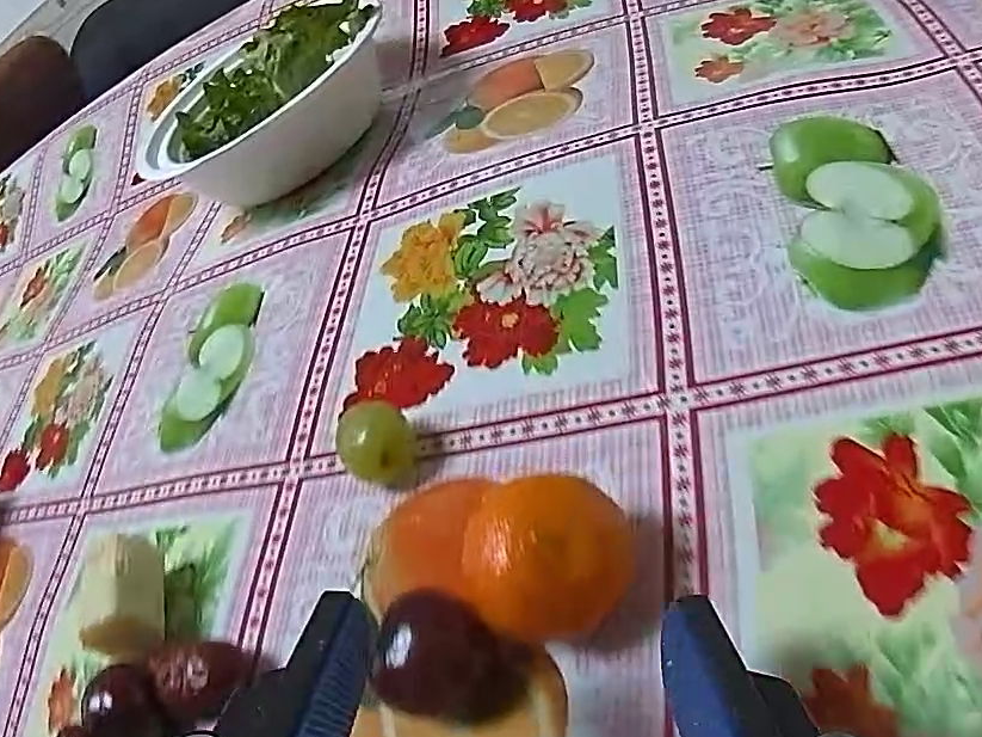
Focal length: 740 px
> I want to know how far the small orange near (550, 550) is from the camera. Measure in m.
0.142 m
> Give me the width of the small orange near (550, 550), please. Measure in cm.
3.5 cm
